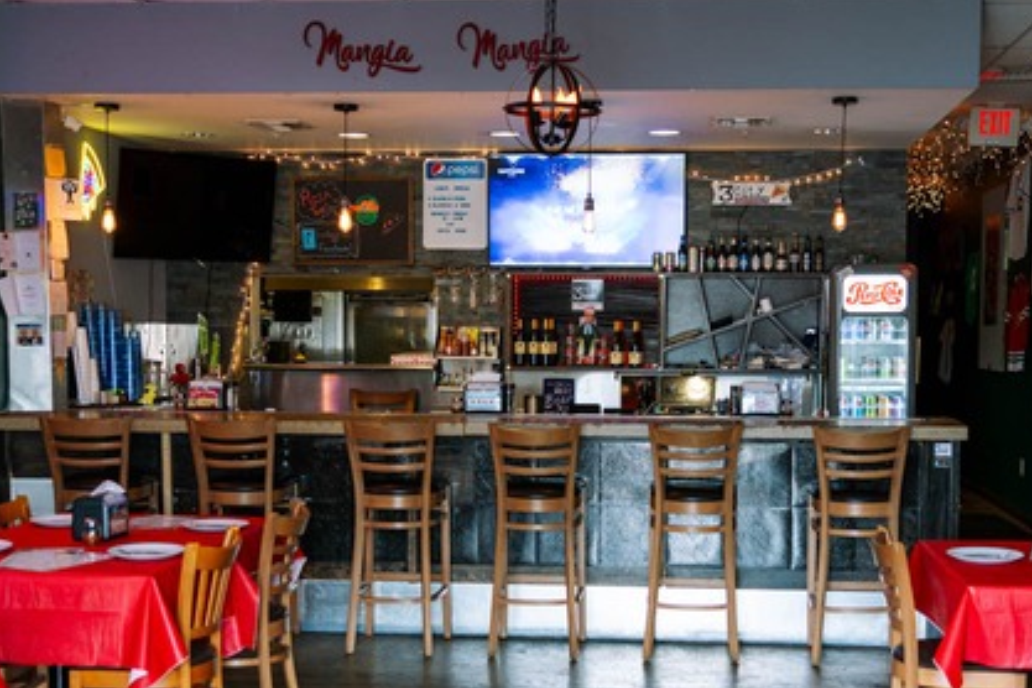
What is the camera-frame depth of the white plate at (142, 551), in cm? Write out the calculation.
Edges: (109, 551), (183, 551)
True size parallel to the image plane ~ 25.8 cm
Apparent size = 183 - 109 = 74 px
Focal length ~ 1500 px
Depth = focal length * true size / apparent size = 1500 * 25.8 / 74 = 523.0 cm
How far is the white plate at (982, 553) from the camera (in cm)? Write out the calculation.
Edges: (947, 553), (1025, 555)
True size parallel to the image plane ~ 28.2 cm
Apparent size = sqrt((1025 - 947)**2 + (555 - 553)**2) = 78 px
Depth = focal length * true size / apparent size = 1500 * 28.2 / 78 = 542.3 cm
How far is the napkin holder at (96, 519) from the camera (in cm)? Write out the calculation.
Edges: (71, 519), (129, 519)
True size parallel to the image plane ~ 21.2 cm
Apparent size = 129 - 71 = 58 px
Depth = focal length * true size / apparent size = 1500 * 21.2 / 58 = 548.3 cm
